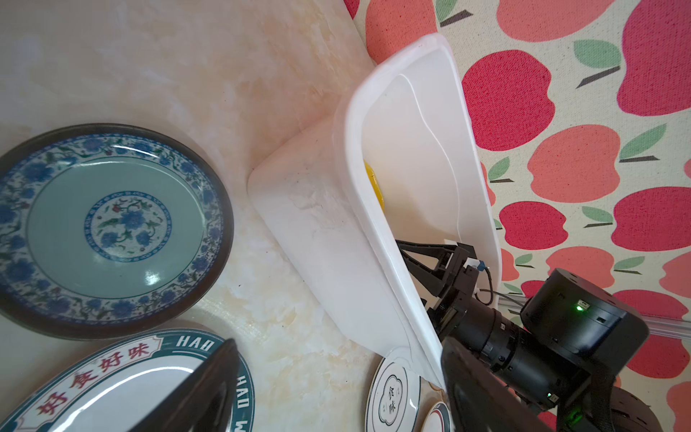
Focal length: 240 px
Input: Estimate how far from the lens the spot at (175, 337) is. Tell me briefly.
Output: Looks like 8.1 inches.
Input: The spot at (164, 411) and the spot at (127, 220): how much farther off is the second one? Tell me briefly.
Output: Just about 5.3 inches.
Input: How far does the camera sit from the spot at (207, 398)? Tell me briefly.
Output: The depth is 2.9 inches.
